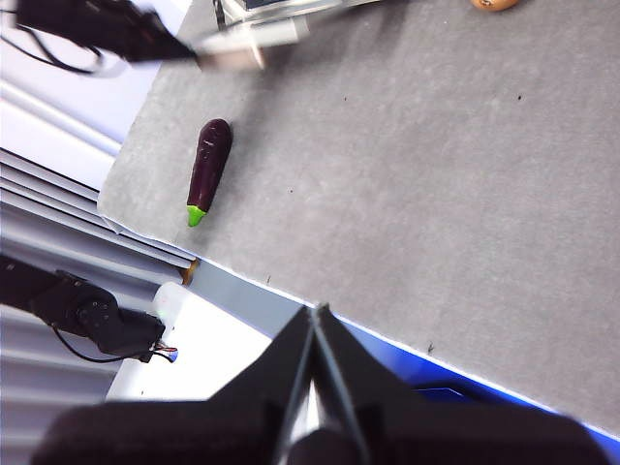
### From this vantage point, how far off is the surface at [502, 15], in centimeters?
Roughly 46 centimeters.

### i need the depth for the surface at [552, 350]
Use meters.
Roughly 0.33 meters.

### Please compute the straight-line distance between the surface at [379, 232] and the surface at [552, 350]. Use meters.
Roughly 0.19 meters.

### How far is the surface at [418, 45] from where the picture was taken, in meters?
Roughly 0.52 meters.

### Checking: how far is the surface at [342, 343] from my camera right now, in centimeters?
Roughly 10 centimeters.

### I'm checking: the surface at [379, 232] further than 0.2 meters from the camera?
Yes.

